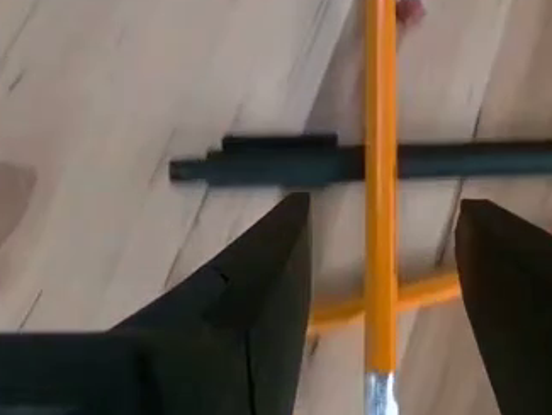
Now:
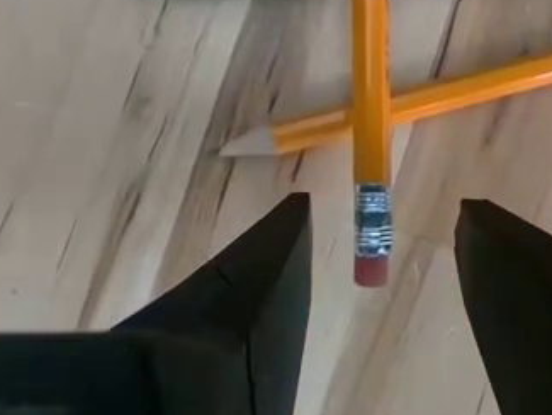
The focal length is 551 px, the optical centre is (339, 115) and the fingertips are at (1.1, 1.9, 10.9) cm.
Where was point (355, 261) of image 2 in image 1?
out of view
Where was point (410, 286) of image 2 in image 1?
out of view
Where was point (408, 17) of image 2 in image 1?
[414, 212]
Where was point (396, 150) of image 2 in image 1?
[401, 337]
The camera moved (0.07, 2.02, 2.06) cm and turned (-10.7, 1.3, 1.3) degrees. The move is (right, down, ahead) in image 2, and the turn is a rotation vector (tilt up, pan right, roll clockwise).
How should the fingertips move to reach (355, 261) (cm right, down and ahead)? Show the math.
Same point in image 1: out of view, so can't triangulate
Depth by eye ≈ 10.7 cm
Right of the camera = (x − centre x) × depth ÷ focal length = (355 − 339) × 10.7 ÷ 551 = 0.3 cm
Down from the camera = (y − centre y) × depth ÷ focal length = (261 − 115) × 10.7 ÷ 551 = 2.8 cm
From the fingertips = (right, down, depth) − fingertips = (0.3, 2.8, 10.7) − (1.1, 1.9, 10.9) = (-0.8, 0.9, -0.2) cm
Between the fingers? yes
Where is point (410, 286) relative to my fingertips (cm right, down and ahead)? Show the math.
Same point in image 1: out of view, so can't triangulate
Depth by eye ≈ 12.5 cm
Right of the camera = (x − centre x) × depth ÷ focal length = (410 − 339) × 12.5 ÷ 551 = 1.6 cm
Down from the camera = (y − centre y) × depth ÷ focal length = (286 − 115) × 12.5 ÷ 551 = 3.9 cm
From the fingertips = (right, down, depth) − fingertips = (1.6, 3.9, 12.5) − (1.1, 1.9, 10.9) = (0.5, 2.0, 1.6) cm
Between the fingers? no
